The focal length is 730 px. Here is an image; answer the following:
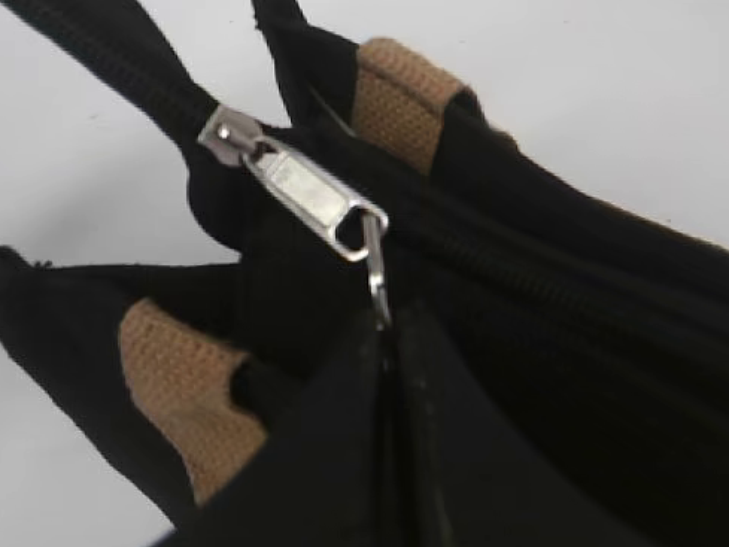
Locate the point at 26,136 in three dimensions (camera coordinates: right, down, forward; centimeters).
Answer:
(-18.3, -7.5, 40.4)

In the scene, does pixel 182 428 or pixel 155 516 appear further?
pixel 155 516

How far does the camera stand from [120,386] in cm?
16.7

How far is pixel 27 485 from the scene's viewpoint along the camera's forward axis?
325 millimetres

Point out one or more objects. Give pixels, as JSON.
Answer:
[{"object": "silvery slider", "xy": [300, 188]}]

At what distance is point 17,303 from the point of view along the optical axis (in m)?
0.164

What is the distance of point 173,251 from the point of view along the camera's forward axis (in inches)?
14.18

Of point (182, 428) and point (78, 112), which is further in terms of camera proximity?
point (78, 112)

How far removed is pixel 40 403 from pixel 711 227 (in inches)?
12.11

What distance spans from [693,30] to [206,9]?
0.882 ft

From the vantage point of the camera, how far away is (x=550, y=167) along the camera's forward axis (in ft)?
1.127

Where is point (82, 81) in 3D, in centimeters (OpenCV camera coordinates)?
(-15.8, -10.8, 41.4)

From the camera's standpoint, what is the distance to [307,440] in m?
0.083

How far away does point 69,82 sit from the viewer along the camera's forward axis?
415 millimetres

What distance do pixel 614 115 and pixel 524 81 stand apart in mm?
49

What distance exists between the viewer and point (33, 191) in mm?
388

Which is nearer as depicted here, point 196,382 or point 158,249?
point 196,382

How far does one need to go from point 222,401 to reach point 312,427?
6.9 centimetres
